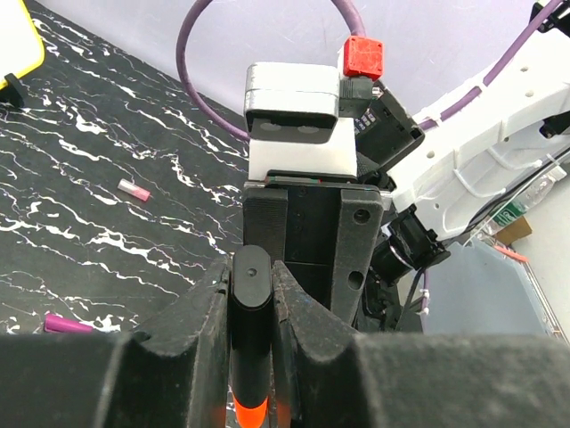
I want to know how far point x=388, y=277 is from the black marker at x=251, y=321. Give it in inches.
21.7 in
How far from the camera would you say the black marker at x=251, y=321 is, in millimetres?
110 mm
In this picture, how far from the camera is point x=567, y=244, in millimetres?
2518 mm
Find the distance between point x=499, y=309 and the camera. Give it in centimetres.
80.7 cm
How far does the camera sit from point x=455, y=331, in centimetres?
67.1 cm
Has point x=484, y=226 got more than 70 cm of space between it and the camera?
Yes
